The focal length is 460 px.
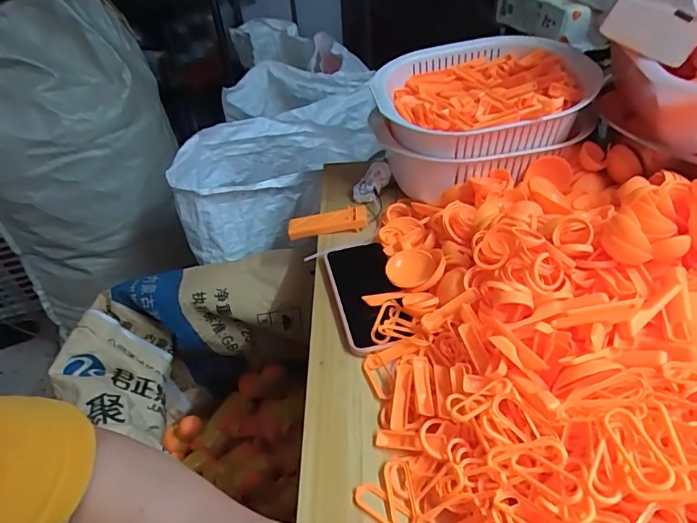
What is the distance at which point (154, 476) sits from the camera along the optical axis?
305 millimetres

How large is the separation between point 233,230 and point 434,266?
43.3 cm

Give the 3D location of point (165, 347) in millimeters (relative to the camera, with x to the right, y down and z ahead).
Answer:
(-307, 143, 773)

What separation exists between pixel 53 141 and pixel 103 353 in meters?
0.560

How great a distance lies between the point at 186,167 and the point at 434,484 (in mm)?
688

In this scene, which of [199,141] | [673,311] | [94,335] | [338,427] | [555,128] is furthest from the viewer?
[199,141]

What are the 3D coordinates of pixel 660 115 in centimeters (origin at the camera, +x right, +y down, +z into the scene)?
(34.1, -16.0, 50.5)

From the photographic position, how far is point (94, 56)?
1095 mm

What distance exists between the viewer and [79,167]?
102.9 centimetres

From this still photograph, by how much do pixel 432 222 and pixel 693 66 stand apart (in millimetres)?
316

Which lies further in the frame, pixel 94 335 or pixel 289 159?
pixel 289 159

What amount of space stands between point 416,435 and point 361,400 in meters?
0.072

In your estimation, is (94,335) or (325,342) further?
(94,335)

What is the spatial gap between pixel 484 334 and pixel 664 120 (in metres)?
0.328

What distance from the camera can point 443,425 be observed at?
38.5 cm

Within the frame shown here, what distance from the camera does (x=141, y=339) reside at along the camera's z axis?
759 millimetres

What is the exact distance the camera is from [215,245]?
838 mm

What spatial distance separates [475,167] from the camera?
58.7cm

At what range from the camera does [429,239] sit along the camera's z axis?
1.836 ft

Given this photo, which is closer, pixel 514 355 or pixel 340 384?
pixel 514 355

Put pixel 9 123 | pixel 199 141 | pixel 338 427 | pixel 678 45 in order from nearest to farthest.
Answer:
pixel 338 427, pixel 678 45, pixel 199 141, pixel 9 123

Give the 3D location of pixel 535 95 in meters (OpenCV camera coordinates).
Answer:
(0.227, -0.201, 0.561)

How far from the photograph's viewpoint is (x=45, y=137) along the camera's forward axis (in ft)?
3.283
